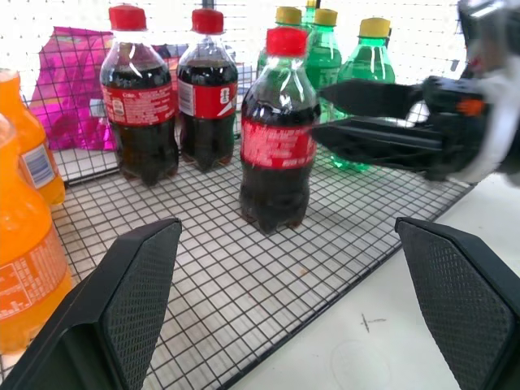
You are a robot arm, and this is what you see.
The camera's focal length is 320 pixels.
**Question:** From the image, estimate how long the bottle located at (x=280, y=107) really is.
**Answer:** I'd put the bottle located at (x=280, y=107) at 14.5 centimeters.

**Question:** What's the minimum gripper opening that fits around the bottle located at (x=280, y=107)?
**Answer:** Around 4.8 centimeters across.

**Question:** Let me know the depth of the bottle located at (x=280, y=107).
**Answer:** Its depth is about 21.9 centimeters.

